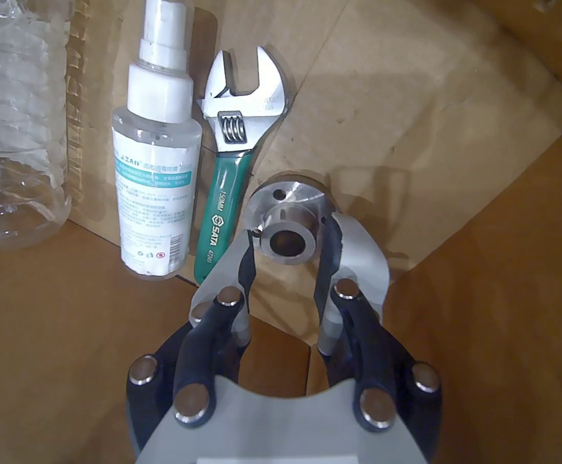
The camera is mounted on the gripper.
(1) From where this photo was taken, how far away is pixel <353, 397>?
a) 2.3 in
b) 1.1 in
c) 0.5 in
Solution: a
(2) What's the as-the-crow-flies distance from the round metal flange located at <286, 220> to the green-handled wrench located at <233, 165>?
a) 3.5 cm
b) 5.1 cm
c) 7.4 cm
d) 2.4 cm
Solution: b
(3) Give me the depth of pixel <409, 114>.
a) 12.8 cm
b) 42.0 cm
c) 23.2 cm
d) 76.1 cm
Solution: a
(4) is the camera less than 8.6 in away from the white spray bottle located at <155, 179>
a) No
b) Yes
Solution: b
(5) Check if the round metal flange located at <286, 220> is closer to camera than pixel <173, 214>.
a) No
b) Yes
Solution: b
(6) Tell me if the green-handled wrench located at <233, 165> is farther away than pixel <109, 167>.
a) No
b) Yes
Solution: a
